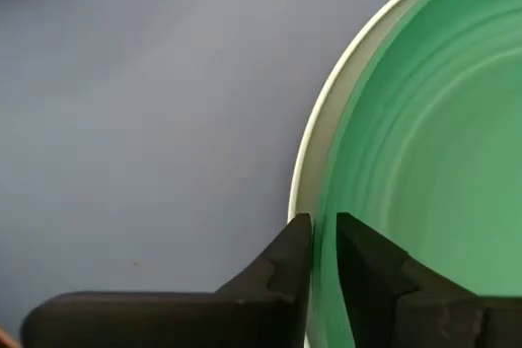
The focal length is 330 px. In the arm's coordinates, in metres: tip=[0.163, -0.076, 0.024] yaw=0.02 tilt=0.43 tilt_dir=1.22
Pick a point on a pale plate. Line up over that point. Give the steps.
Pale plate: pixel (308, 176)
Where the gripper would land: (299, 215)
Error right in the picture ≈ -0.002 m
Error up in the picture ≈ 0.017 m
Picture right, in the arm's axes = (cos(yaw), sin(yaw)) = (cos(0.02), sin(0.02)) = (1.000, 0.020)
Picture up, in the arm's axes = (-sin(yaw), cos(yaw)) = (-0.020, 1.000)
Move = error right × picture right + error up × picture up = -0.002 × (1.000, 0.020) + 0.017 × (-0.020, 1.000) = (-0.002, 0.017) m
Target = tip + move = (0.163, -0.076) + (-0.002, 0.017) = (0.161, -0.059) m
Length of the move = √((-0.002)² + 0.017²) = 0.017 m
Lined up before moving (within 0.02 m)? 0.017 < 0.02, so yes
